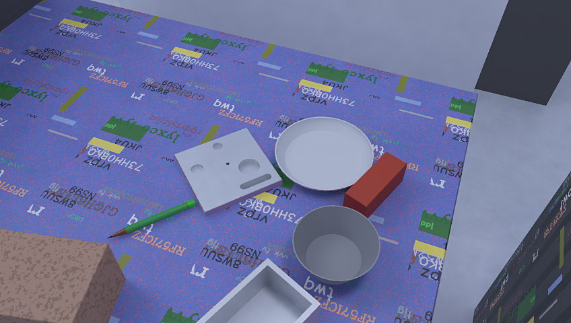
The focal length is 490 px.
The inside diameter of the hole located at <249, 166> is 0.030 m.
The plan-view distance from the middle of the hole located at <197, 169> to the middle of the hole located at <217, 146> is 0.051 m.
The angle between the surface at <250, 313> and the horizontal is 0 degrees.
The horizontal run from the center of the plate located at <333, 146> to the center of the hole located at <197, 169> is 0.182 m.
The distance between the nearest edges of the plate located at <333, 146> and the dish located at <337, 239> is 0.050 m.
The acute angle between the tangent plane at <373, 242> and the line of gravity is 21 degrees.
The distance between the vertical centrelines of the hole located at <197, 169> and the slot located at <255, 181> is 0.087 m.
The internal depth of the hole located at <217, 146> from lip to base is 0.004 m.
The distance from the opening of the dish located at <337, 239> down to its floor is 0.039 m.
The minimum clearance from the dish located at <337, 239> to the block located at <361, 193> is 0.019 m.
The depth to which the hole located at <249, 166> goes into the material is 0.007 m.
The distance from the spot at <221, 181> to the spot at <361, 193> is 0.191 m.
